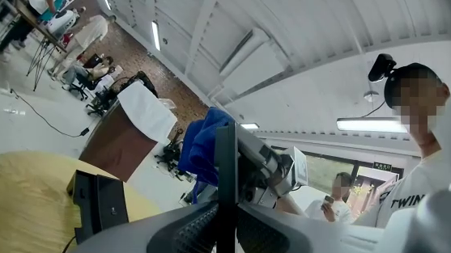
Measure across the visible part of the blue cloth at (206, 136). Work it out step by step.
Real size: about 10.2 cm
Endpoints: (196, 177), (214, 108)
Size in pixels = sqrt((214 - 196)^2 + (177 - 108)^2) = 71 px
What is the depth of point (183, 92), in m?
3.92
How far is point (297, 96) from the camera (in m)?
2.09
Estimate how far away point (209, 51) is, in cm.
252.8
